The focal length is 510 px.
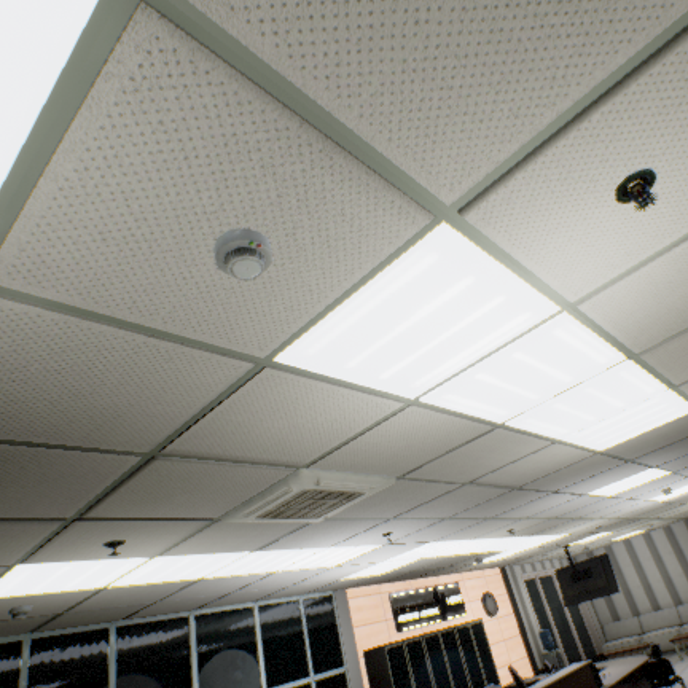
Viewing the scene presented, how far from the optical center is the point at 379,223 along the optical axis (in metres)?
1.65

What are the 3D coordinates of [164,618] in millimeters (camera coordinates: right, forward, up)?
(-2425, 7175, -3816)

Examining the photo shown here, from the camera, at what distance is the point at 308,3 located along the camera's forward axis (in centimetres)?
110

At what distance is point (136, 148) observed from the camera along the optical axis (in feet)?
4.31

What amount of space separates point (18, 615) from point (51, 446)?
11.6 feet

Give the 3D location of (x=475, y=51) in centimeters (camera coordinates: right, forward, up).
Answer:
(32, 123, 70)

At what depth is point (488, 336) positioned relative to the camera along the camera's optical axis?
2400mm

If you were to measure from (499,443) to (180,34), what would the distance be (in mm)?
3453

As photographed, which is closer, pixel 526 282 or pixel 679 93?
pixel 679 93

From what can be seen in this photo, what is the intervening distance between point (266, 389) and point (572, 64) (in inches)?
68.4

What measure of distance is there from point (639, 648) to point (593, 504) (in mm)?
8502

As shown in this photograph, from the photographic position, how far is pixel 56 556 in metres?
3.90

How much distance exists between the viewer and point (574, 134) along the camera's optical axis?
148 centimetres

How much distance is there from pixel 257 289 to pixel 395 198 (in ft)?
1.88

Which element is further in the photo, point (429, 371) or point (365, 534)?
point (365, 534)

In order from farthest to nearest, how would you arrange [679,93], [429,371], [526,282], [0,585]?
1. [0,585]
2. [429,371]
3. [526,282]
4. [679,93]

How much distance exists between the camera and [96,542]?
12.5 ft

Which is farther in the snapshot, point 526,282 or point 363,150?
point 526,282

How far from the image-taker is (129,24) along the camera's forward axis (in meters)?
1.09

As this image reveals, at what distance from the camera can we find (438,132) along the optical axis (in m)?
1.40

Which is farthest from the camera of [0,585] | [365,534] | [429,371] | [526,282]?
[365,534]

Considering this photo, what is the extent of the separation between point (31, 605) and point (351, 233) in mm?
5233

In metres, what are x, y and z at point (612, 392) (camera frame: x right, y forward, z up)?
(1.92, 3.41, -0.35)
